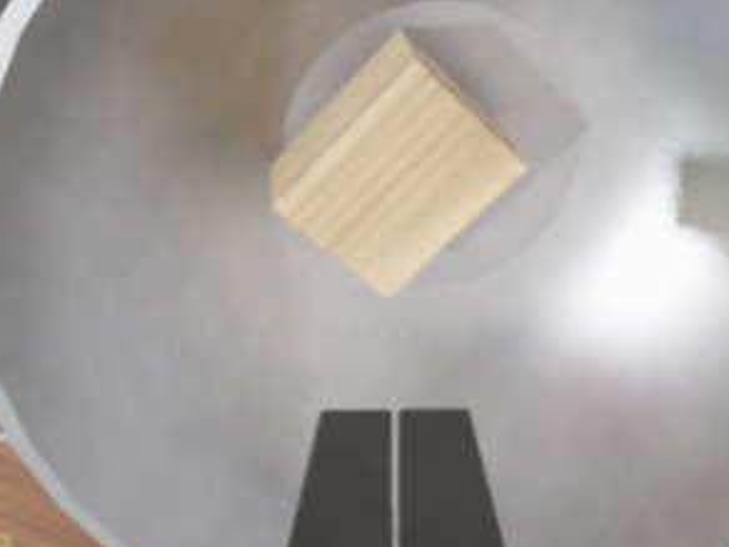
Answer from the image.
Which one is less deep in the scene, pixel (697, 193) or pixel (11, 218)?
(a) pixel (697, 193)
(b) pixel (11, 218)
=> (b) pixel (11, 218)
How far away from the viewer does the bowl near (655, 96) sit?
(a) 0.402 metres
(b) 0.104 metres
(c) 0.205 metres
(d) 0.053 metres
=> (c) 0.205 metres
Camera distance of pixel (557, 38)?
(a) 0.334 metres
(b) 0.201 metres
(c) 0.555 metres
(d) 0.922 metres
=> (b) 0.201 metres
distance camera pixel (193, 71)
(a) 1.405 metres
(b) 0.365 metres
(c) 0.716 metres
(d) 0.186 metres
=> (d) 0.186 metres
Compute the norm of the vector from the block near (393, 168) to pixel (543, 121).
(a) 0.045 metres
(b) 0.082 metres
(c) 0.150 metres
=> (a) 0.045 metres
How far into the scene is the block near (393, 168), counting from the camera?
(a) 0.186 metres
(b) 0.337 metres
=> (a) 0.186 metres
